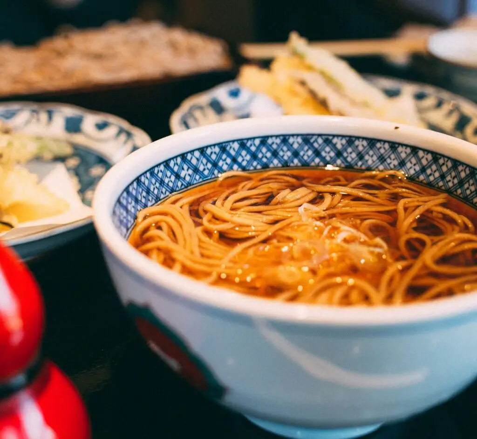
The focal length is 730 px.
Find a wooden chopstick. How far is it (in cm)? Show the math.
Pixel: (343, 48)
Edges: (238, 49), (425, 45)
Apparent size = √((425 − 238)² + (49 − 45)²) = 187 px
Physical size ≈ 16.0 cm
Depth = focal length × physical size / apparent size = 730 × 16.0 / 187 = 62.5 cm
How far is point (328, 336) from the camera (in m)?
0.277
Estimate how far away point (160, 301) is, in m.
0.287
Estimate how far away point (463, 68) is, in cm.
49.0
